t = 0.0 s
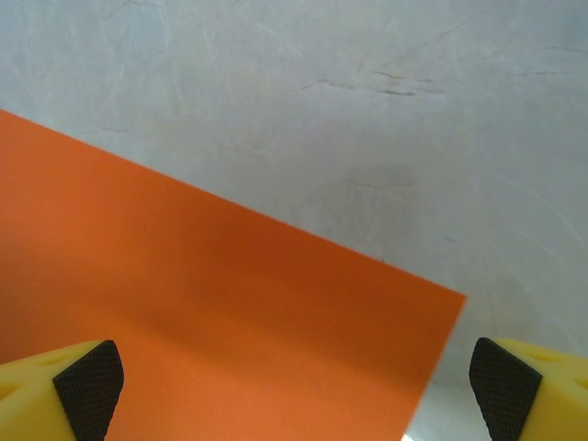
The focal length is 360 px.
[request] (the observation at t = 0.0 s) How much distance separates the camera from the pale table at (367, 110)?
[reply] 10.3 centimeters.
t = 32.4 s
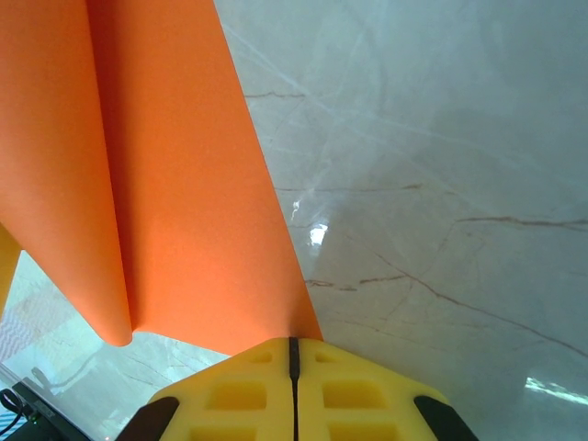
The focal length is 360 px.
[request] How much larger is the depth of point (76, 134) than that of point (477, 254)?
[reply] 2.2 centimeters.
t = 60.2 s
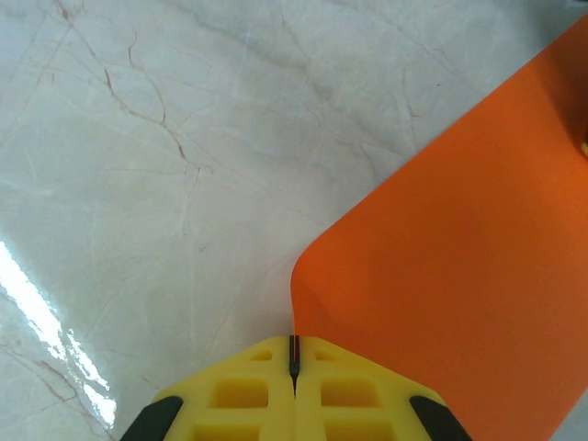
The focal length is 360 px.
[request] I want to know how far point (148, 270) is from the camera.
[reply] 10.0 centimeters.
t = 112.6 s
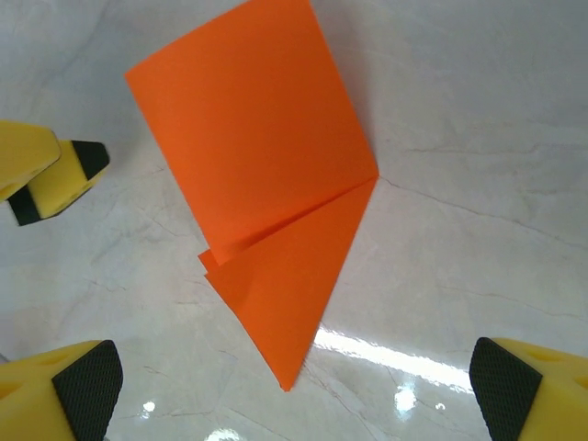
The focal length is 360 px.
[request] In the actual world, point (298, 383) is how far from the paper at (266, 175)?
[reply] 12.1 centimeters.
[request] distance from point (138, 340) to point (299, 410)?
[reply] 16.2 centimeters.
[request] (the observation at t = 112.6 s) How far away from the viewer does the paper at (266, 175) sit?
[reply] 17.3 centimeters.
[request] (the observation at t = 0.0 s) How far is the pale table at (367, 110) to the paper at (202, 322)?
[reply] 8.3 centimeters.
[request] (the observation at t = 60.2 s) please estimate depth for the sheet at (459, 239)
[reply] 11.7 centimeters.
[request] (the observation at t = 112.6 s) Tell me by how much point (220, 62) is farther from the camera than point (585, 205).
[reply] 3.6 centimeters.
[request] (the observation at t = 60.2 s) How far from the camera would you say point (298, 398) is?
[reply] 6.2 centimeters.
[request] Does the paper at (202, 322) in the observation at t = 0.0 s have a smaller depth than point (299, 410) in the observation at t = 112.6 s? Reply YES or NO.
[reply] YES.
